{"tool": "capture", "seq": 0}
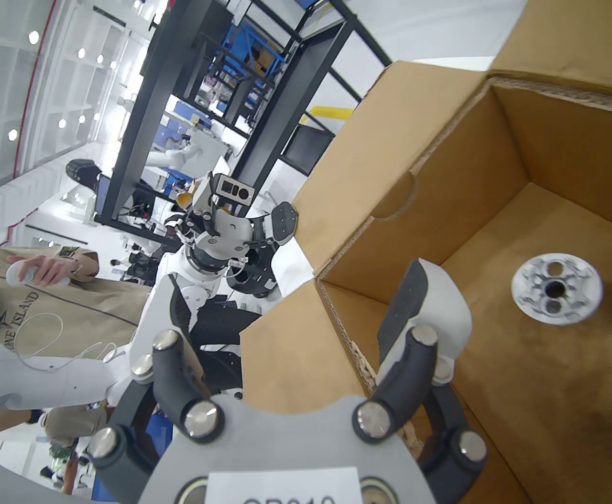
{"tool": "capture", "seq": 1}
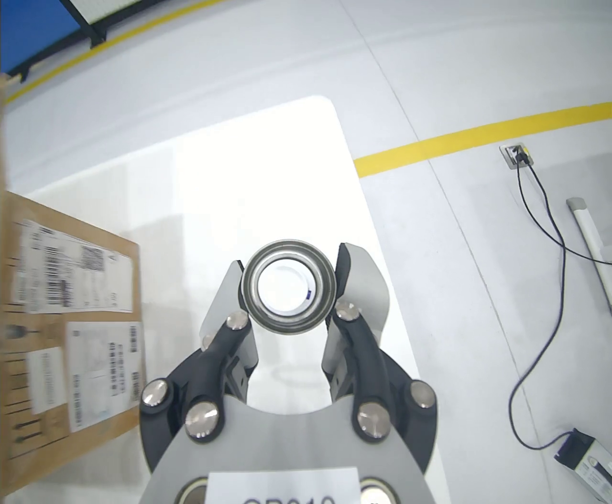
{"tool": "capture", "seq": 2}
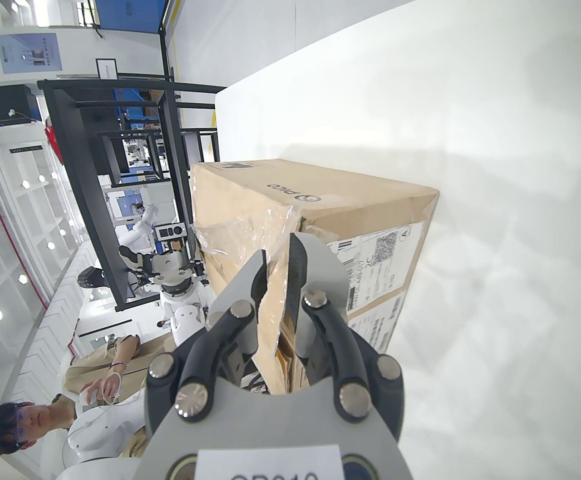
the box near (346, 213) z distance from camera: 13.3 centimeters
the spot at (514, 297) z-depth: 16.6 centimeters
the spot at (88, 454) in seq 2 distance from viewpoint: 45.4 centimeters
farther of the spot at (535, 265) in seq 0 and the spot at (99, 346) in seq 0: the spot at (99, 346) in seq 0
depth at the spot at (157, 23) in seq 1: 138.8 centimeters
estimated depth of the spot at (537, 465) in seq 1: 66.8 centimeters
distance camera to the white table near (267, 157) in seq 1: 32.8 centimeters
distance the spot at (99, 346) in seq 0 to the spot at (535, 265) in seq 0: 84.2 centimeters
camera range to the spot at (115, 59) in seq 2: 264.6 centimeters
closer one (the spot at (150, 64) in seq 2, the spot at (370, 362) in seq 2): the spot at (370, 362) in seq 2
